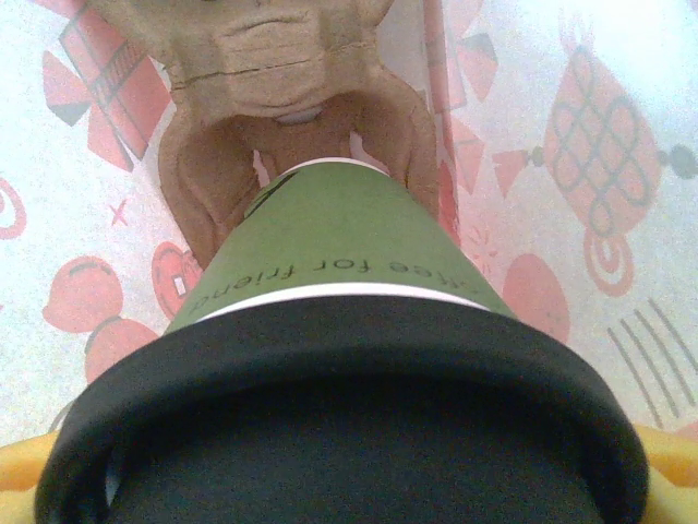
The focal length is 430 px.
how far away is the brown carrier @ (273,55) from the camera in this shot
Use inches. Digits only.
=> 6
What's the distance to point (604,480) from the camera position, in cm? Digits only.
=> 7
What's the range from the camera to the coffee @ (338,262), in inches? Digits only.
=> 3
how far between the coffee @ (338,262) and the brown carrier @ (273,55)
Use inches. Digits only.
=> 4
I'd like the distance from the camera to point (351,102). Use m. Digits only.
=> 0.16
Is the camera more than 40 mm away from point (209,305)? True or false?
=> true
